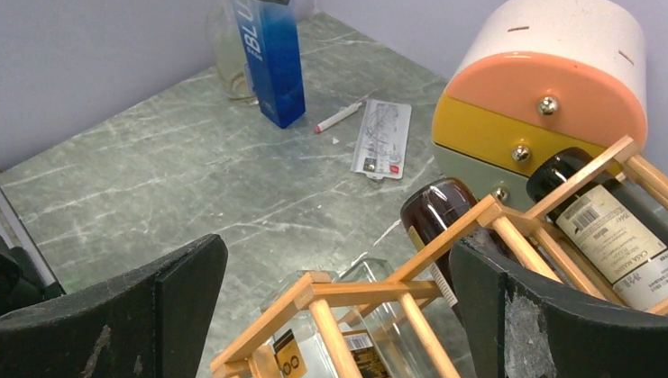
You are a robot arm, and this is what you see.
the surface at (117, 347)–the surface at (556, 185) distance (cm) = 40.8
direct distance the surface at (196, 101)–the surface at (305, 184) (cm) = 28.4
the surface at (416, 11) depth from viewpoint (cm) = 73.3
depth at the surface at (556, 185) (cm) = 38.5
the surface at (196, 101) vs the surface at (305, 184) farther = surface at (196, 101)
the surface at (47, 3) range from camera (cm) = 57.7
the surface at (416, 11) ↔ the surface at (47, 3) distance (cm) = 58.9
